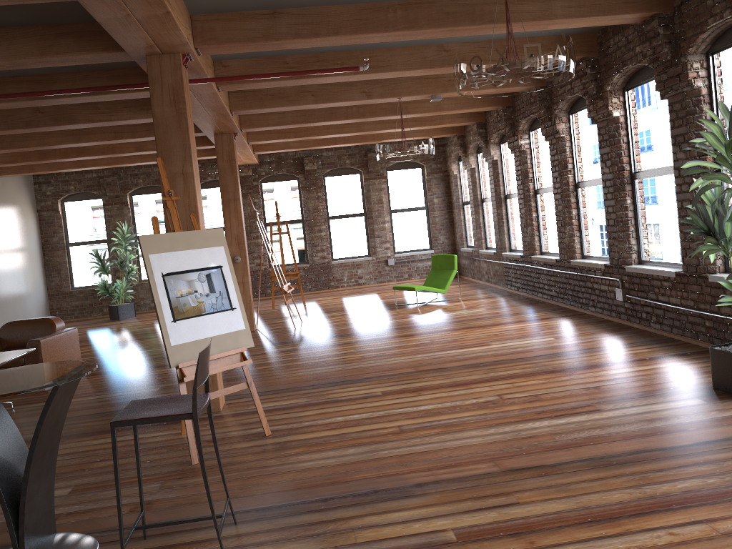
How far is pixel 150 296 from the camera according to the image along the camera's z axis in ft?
47.1

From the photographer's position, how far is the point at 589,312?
8284mm

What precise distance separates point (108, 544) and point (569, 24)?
5489mm

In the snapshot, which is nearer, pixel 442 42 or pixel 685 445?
pixel 685 445

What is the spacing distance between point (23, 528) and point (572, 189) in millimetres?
7560

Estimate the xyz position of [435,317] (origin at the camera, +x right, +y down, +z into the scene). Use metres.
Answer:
(1.03, 1.06, 9.37)

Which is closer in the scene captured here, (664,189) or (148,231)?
(664,189)

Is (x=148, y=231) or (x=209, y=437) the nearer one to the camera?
(x=209, y=437)

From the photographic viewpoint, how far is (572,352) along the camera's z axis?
6.28 metres

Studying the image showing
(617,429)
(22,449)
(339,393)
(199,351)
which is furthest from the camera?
(339,393)

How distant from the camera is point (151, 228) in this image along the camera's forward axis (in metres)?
14.5

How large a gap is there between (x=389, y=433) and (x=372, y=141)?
9.14 meters

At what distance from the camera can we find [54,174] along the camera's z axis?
46.1 ft

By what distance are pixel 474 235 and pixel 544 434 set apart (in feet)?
31.0

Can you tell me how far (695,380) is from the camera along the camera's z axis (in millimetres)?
4927

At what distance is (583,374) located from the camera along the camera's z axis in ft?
17.9

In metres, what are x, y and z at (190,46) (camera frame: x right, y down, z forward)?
(-1.45, -1.64, 5.23)

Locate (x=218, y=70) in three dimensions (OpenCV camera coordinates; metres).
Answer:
(-1.59, -1.88, 6.82)

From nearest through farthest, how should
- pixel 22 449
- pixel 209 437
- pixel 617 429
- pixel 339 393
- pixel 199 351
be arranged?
pixel 22 449 → pixel 617 429 → pixel 199 351 → pixel 209 437 → pixel 339 393

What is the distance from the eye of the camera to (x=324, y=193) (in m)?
14.8

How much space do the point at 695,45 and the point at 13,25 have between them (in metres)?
5.82

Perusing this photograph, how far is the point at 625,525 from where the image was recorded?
2.87 meters

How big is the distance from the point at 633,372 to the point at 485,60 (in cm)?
302
